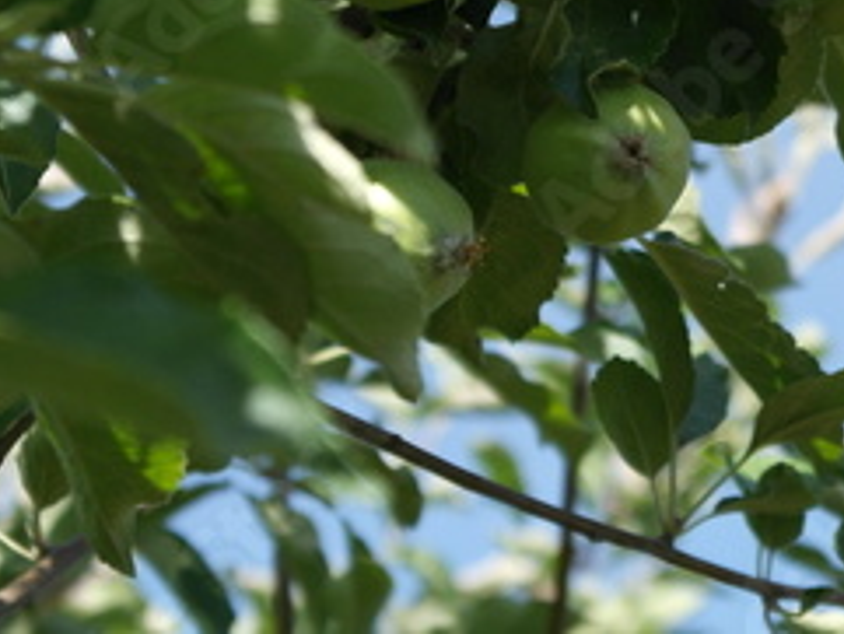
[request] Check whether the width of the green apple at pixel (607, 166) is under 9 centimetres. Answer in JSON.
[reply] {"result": true}
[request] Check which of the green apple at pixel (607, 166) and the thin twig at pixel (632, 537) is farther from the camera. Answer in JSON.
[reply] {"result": "thin twig"}
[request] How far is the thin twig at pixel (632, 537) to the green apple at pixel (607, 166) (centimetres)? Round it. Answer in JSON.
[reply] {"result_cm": 16}
